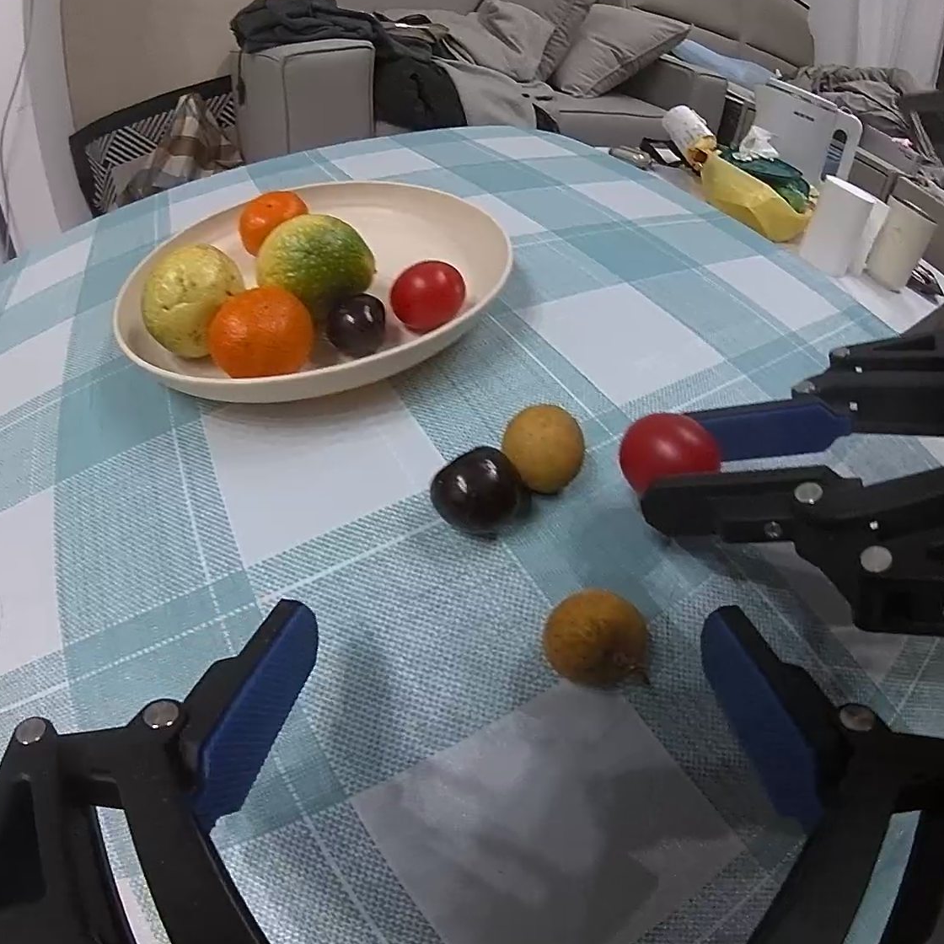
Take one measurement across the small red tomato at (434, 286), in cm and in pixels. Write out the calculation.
Physical span ≈ 3.2 cm
Edges: (400, 321), (454, 268)
Span in the image = √((454 − 400)² + (321 − 268)²) = 76 px
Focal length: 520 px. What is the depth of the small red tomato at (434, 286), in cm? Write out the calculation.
Distance = focal length × physical span ÷ span in the image = 520 × 3.2 ÷ 76 = 21.9 cm
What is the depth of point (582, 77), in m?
1.164
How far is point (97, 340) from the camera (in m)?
0.211
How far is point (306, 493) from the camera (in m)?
0.165
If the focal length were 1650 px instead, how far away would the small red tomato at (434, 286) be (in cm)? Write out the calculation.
Distance = focal length × physical span ÷ span in the image = 1650 × 3.2 ÷ 76 = 69.5 cm
